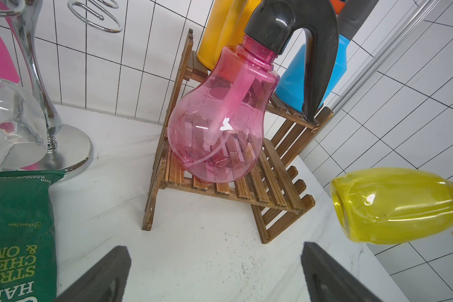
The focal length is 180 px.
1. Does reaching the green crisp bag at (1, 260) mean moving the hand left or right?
Left
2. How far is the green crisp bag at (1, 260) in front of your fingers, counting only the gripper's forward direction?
7cm
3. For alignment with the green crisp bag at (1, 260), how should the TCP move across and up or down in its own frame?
Left: 25cm; down: 12cm
